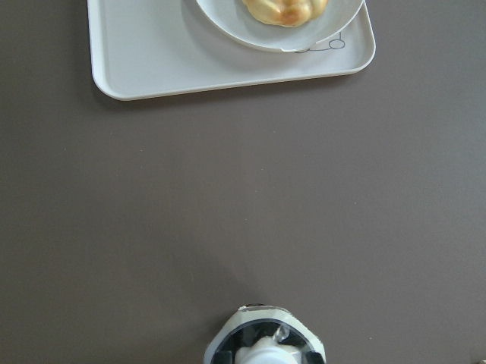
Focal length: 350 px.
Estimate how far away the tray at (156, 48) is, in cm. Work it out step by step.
True size: about 31.1 cm
Edges: (91, 50), (374, 50)
Size in pixels = 374 - 91 = 283 px
Distance = focal length * true size / size in pixels = 350 * 31.1 / 283 = 38.5 cm
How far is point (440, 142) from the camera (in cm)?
38.4
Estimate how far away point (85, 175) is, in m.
0.361
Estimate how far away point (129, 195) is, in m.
0.359
